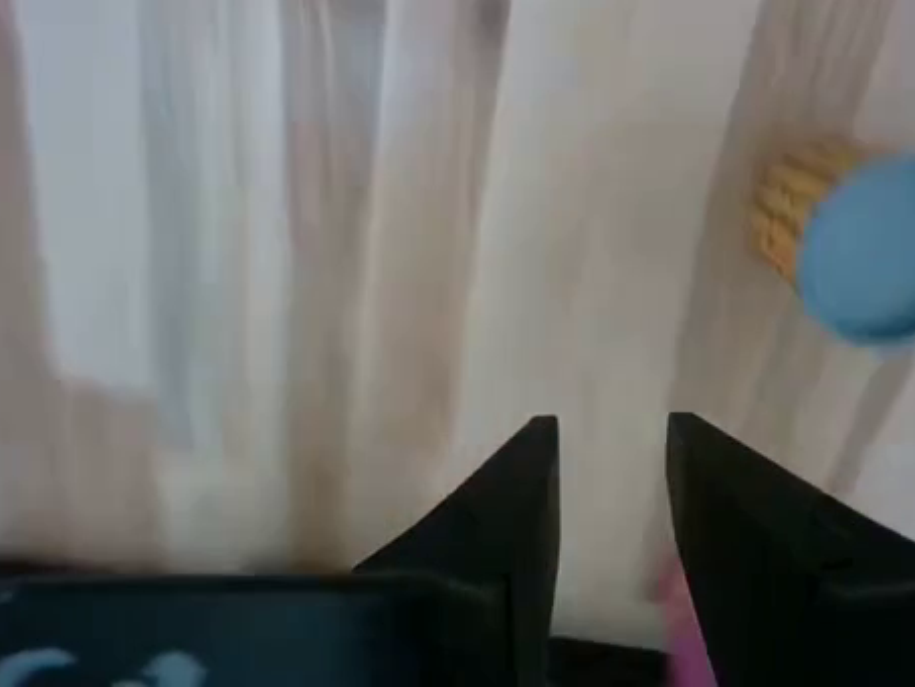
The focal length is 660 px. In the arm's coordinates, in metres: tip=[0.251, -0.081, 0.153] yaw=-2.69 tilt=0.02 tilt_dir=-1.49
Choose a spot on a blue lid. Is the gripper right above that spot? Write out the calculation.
Blue lid: at (901, 231)
Where the gripper would land: (575, 245)
Gap right in the picture ≈ 0.105 m
Gap up in the picture ≈ 0.015 m
Picture right, in the arm's axes = (cos(yaw), sin(yaw)) = (cos(-2.69), sin(-2.69)) = (-0.900, -0.436)
Picture up, in the arm's axes = (-sin(yaw), cos(yaw)) = (0.436, -0.900)
Move = gap right × picture right + gap up × picture up = 0.105 × (-0.900, -0.436) + 0.015 × (0.436, -0.900) = (-0.088, -0.059) m
Goal = tip + move = (0.251, -0.081) + (-0.088, -0.059) = (0.163, -0.140) m
Length of the move = √((-0.088)² + (-0.059)²) = 0.106 m
Lined up (within 0.02 m)? 0.106 ≥ 0.02, so no
